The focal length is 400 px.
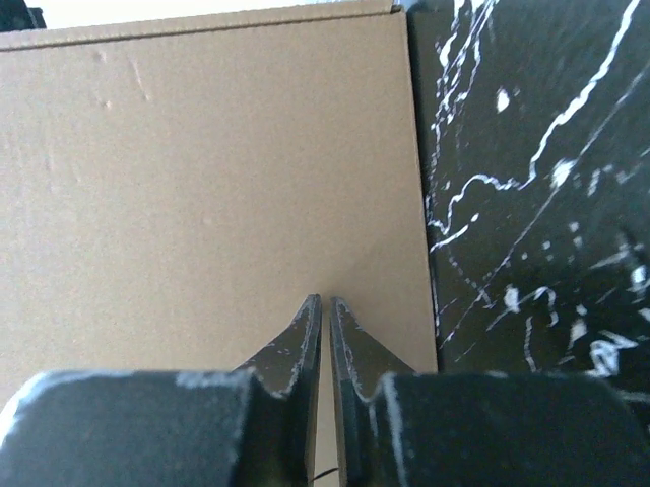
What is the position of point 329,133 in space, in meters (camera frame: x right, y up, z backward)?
(0.000, 0.040, -0.137)

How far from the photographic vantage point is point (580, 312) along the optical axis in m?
0.077

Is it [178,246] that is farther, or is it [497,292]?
[178,246]

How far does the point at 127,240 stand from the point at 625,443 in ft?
0.444

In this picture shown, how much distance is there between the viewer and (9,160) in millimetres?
123

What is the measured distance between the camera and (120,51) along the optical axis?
0.122 m

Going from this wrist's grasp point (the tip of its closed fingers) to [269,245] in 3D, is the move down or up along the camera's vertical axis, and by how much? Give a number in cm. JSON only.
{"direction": "up", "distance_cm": 2.0}

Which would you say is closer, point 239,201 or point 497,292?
point 497,292

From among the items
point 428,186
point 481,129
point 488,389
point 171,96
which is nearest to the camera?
point 488,389

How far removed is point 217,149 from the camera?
131mm

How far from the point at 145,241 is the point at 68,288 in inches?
1.15

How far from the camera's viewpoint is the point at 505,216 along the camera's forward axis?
0.100m

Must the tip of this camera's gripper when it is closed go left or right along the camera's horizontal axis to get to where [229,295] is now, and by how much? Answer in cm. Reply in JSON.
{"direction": "left", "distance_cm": 3.3}

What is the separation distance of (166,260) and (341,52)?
92 mm

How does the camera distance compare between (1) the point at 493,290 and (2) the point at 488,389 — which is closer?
(2) the point at 488,389

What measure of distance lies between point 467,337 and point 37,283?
5.56 inches

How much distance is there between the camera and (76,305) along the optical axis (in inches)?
5.14

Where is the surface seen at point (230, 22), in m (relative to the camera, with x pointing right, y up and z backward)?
(-0.031, 0.071, -0.125)

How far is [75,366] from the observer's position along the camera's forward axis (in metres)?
0.133

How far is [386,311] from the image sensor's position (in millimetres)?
151

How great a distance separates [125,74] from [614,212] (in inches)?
5.29

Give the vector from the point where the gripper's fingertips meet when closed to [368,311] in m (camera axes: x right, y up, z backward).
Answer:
(0.016, -0.005, 0.000)

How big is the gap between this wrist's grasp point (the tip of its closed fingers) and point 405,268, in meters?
0.033

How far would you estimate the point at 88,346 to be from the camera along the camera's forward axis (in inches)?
5.23

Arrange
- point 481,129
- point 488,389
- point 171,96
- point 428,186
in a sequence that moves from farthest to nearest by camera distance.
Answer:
point 428,186 > point 171,96 > point 481,129 > point 488,389

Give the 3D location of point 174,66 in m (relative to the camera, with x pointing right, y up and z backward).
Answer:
(-0.049, 0.057, -0.125)
